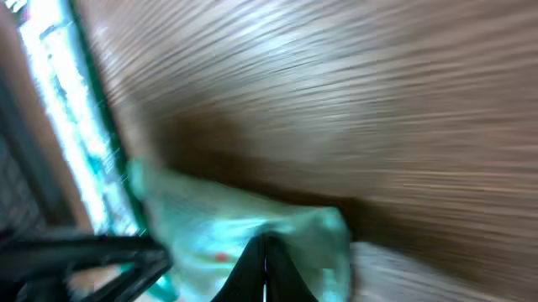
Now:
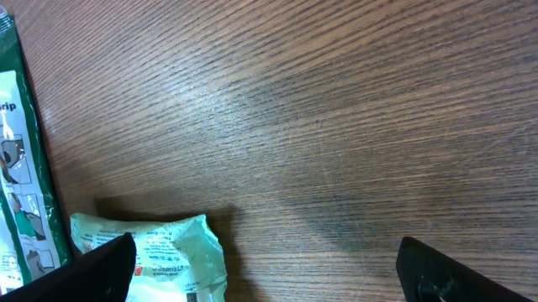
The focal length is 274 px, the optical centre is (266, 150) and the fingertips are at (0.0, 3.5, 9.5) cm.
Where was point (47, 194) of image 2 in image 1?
[109, 134]
